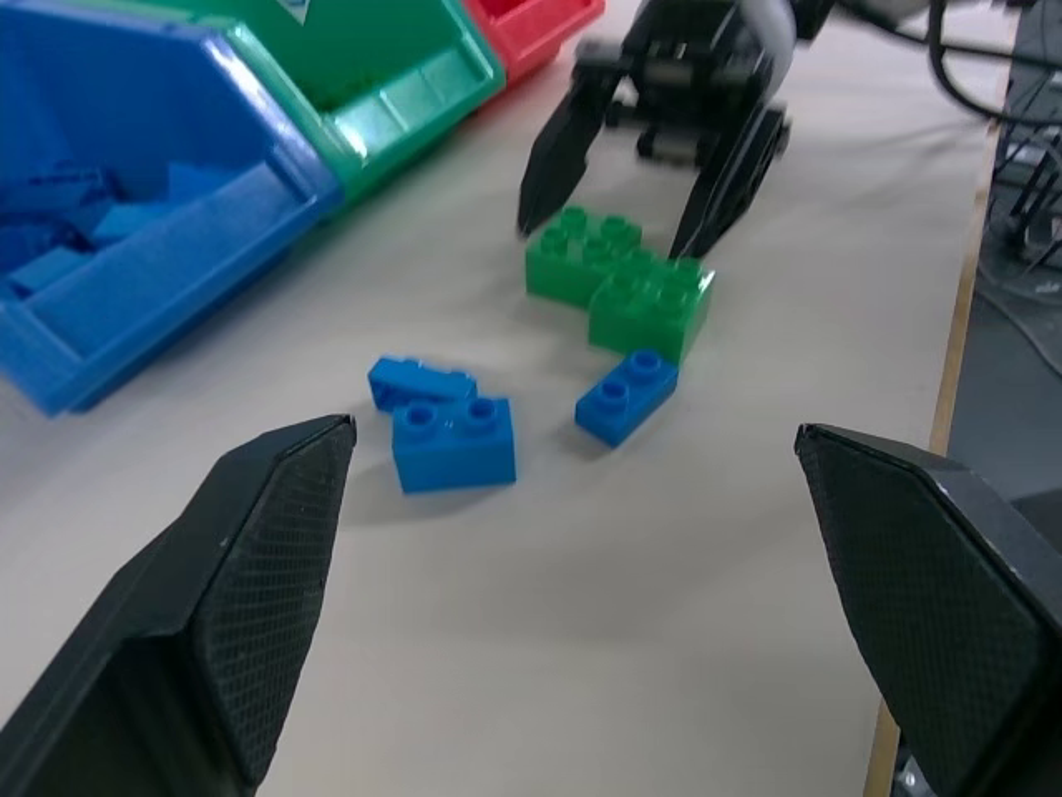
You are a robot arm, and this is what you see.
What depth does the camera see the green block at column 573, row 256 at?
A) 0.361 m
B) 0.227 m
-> B
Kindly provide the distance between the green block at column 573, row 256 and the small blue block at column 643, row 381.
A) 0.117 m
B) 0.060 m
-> B
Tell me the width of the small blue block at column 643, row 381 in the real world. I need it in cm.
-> 1.6 cm
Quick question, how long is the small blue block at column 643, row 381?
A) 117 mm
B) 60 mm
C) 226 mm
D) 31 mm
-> D
